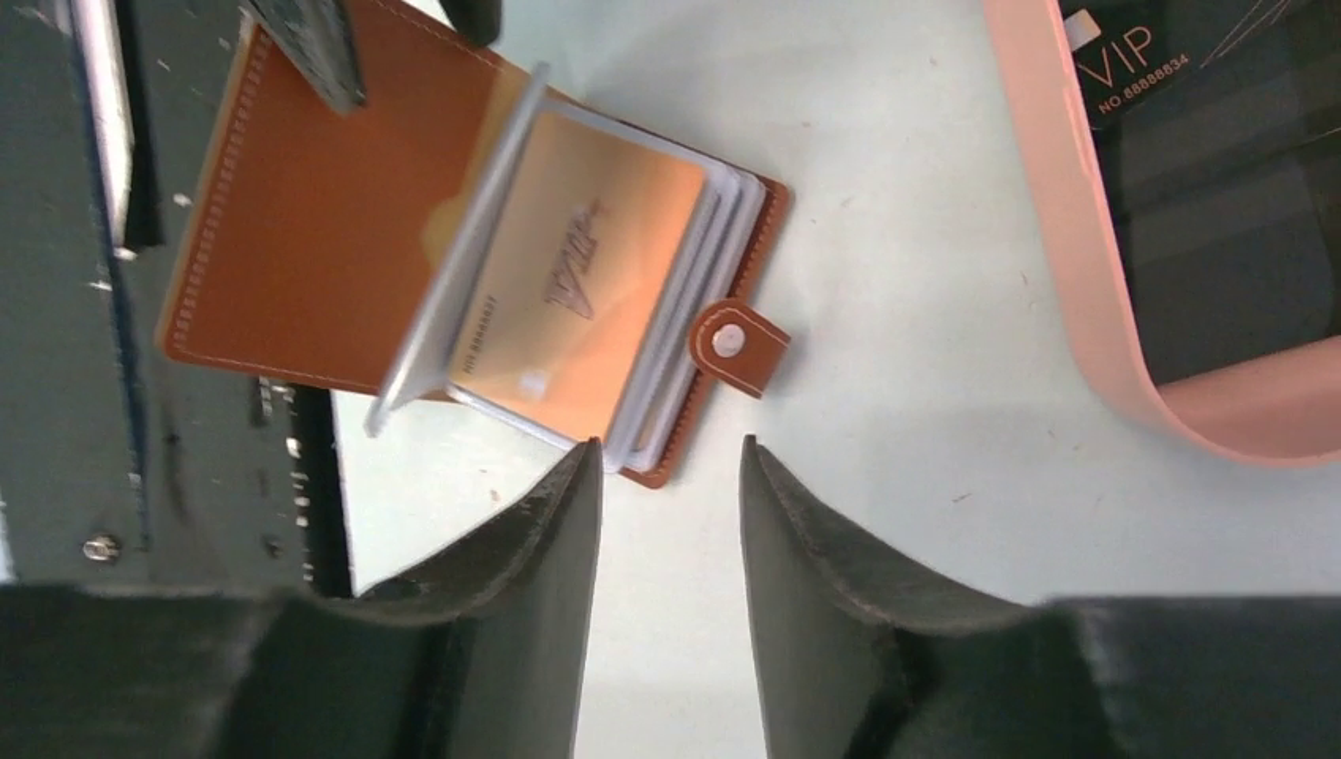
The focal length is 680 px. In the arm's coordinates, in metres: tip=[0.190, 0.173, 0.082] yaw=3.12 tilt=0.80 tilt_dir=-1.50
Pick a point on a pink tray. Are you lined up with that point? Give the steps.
Pink tray: at (1254, 410)
Going straight down, the gripper lands at: (691, 411)
Gap right in the picture ≈ 0.162 m
Gap up in the picture ≈ 0.003 m
Picture right, in the arm's axes = (cos(yaw), sin(yaw)) = (cos(3.12), sin(3.12)) = (-1.000, 0.022)
Picture up, in the arm's axes = (-sin(yaw), cos(yaw)) = (-0.022, -1.000)
Move = gap right × picture right + gap up × picture up = 0.162 × (-1.000, 0.022) + 0.003 × (-0.022, -1.000) = (-0.162, 0.001) m
Goal = tip + move = (0.190, 0.173) + (-0.162, 0.001) = (0.028, 0.174) m
Length of the move = √((-0.162)² + 0.001²) = 0.162 m
Lined up (within 0.02 m)? 0.162 ≥ 0.02, so no
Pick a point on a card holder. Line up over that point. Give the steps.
Card holder: at (332, 196)
Going straight down, the gripper lands at: (691, 411)
Gap right in the picture ≈ -0.089 m
Gap up in the picture ≈ 0.061 m
Picture right, in the arm's axes = (cos(yaw), sin(yaw)) = (cos(3.12), sin(3.12)) = (-1.000, 0.022)
Picture up, in the arm's axes = (-sin(yaw), cos(yaw)) = (-0.022, -1.000)
Move = gap right × picture right + gap up × picture up = -0.089 × (-1.000, 0.022) + 0.061 × (-0.022, -1.000) = (0.088, -0.063) m
Goal = tip + move = (0.190, 0.173) + (0.088, -0.063) = (0.278, 0.110) m
Length of the move = √(0.088² + (-0.063)²) = 0.108 m
Lined up before moving (within 0.02 m)? 0.108 ≥ 0.02, so no
